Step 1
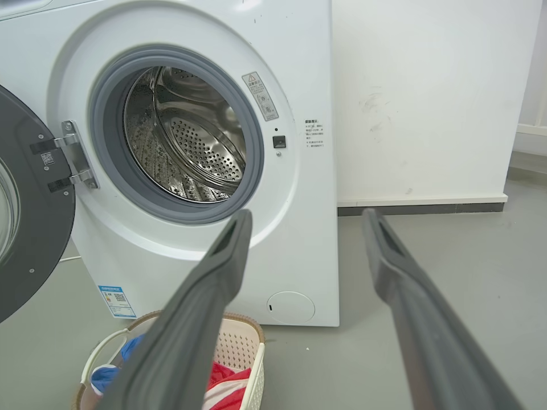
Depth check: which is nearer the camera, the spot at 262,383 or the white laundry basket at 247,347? The spot at 262,383
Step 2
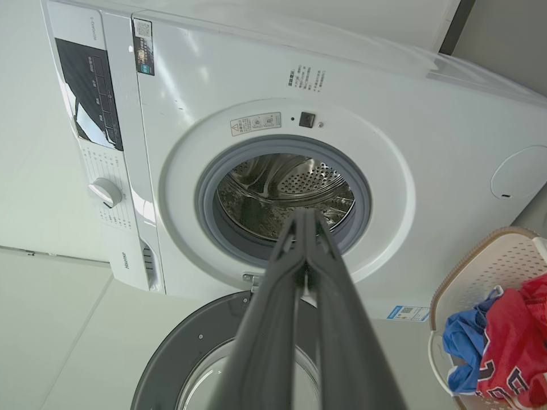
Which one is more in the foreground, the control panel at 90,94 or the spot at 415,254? The control panel at 90,94
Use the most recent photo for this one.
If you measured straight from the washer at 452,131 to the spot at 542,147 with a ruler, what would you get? 17.0 centimetres
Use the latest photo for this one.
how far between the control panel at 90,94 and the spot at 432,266 72.1 centimetres
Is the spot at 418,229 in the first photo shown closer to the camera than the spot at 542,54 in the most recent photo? No
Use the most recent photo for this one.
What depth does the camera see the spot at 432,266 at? 61.0 centimetres
